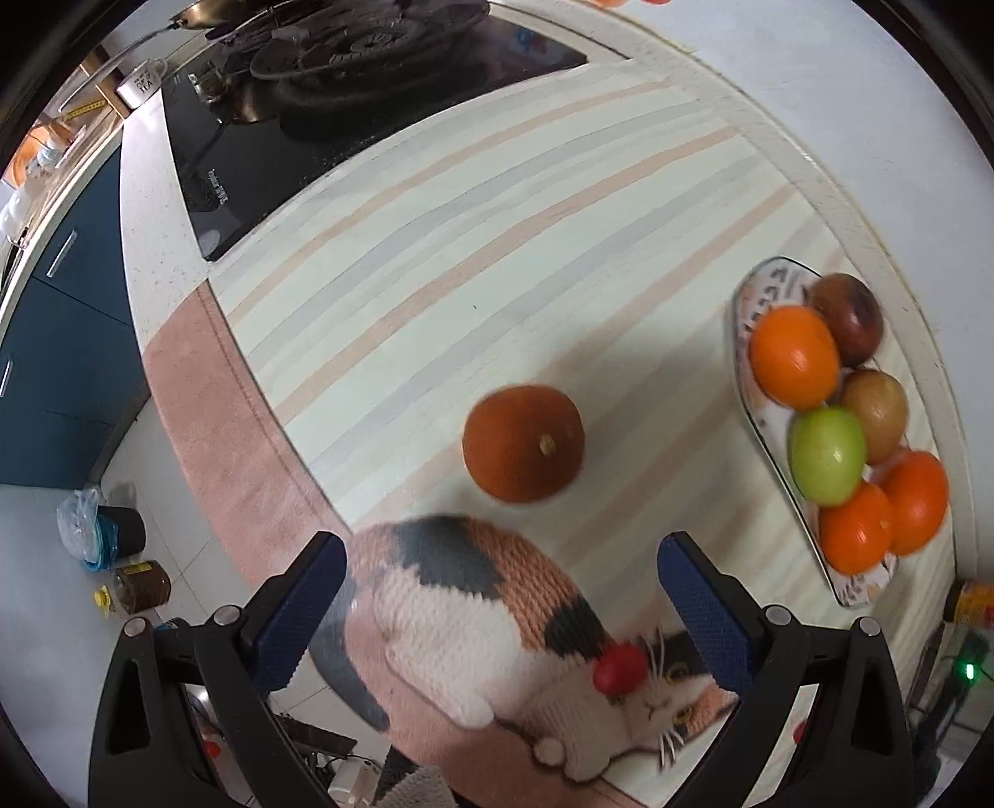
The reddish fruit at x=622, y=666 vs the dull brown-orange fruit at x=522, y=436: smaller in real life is the reddish fruit.
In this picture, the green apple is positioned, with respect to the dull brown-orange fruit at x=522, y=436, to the right.
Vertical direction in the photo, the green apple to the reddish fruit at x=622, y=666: down.
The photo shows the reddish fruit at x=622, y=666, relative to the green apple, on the left.
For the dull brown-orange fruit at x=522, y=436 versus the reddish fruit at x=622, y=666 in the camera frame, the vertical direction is up.
